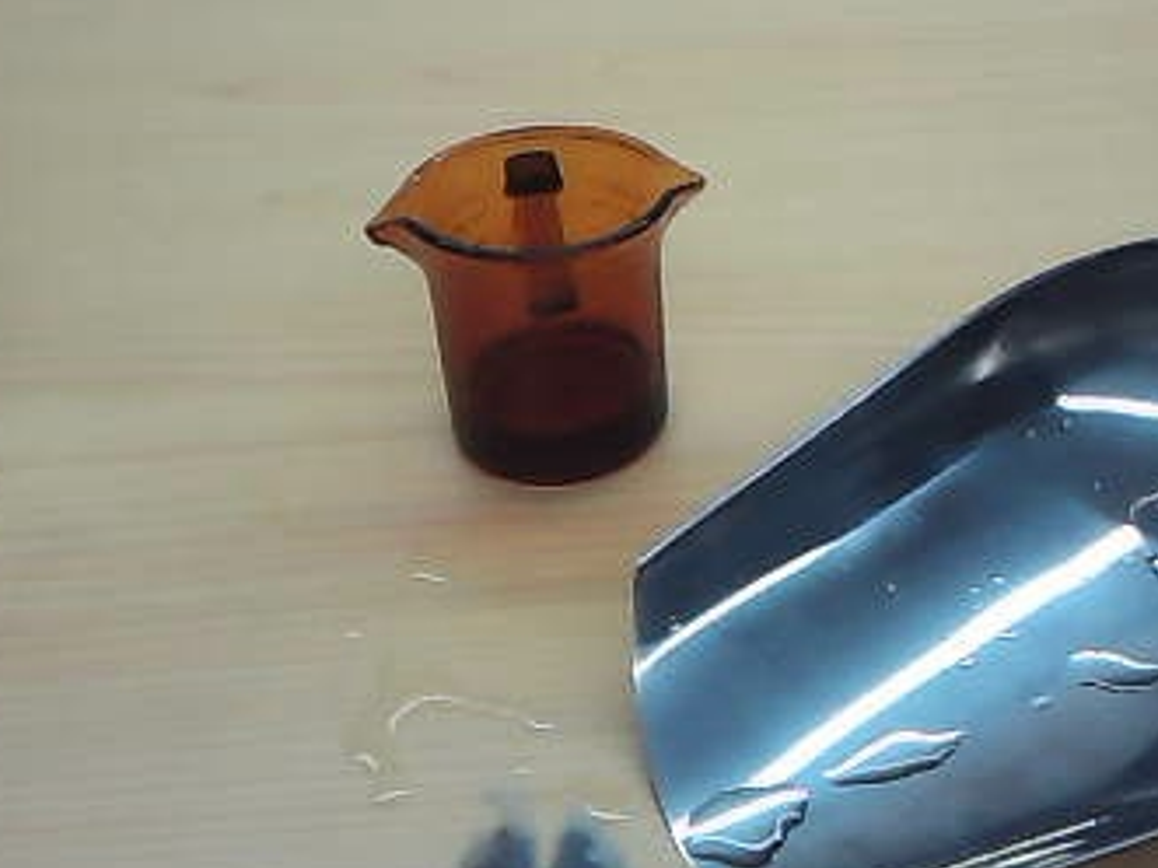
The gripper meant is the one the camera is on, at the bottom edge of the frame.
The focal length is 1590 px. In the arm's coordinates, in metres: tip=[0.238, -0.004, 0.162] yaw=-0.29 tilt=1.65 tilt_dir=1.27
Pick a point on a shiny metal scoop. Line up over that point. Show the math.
Shiny metal scoop: pixel (1131, 579)
Going straight down, the gripper lands: below the picture
Offset right in the picture: about 0.081 m
Offset up in the picture: about 0.172 m
Picture right, in the arm's axes = (cos(yaw), sin(yaw)) = (cos(-0.29), sin(-0.29)) = (0.958, -0.286)
Picture up, in the arm's axes = (-sin(yaw), cos(yaw)) = (0.286, 0.958)
Move = offset right * picture right + offset up * picture up = 0.081 * (0.958, -0.286) + 0.172 * (0.286, 0.958) = (0.127, 0.142) m
Target = tip + move = (0.238, -0.004) + (0.127, 0.142) = (0.365, 0.138) m
Length of the move = sqrt(0.127^2 + 0.142^2) = 0.191 m
Lined up to begin with (within 0.02 m)? 0.191 >= 0.02, so no
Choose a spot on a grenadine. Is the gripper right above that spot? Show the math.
Grenadine: pixel (561, 421)
Going straight down, the gripper lands: below the picture
Offset right in the picture: about -0.030 m
Offset up in the picture: about 0.217 m
Picture right, in the arm's axes = (cos(yaw), sin(yaw)) = (cos(-0.29), sin(-0.29)) = (0.958, -0.286)
Picture up, in the arm's axes = (-sin(yaw), cos(yaw)) = (0.286, 0.958)
Move = offset right * picture right + offset up * picture up = -0.030 * (0.958, -0.286) + 0.217 * (0.286, 0.958) = (0.033, 0.216) m
Target = tip + move = (0.238, -0.004) + (0.033, 0.216) = (0.271, 0.212) m
Length of the move = sqrt(0.033^2 + 0.216^2) = 0.219 m
Lined up (within 0.02 m)? 0.219 >= 0.02, so no
